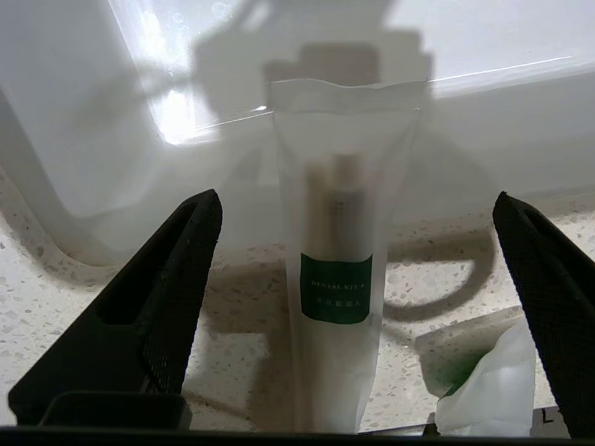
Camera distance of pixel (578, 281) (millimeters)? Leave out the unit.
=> 87
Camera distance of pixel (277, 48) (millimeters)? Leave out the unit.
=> 225
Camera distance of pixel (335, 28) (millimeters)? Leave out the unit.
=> 219
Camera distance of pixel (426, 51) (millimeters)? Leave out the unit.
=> 226
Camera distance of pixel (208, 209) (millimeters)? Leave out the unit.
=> 119
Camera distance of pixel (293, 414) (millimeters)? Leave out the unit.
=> 208
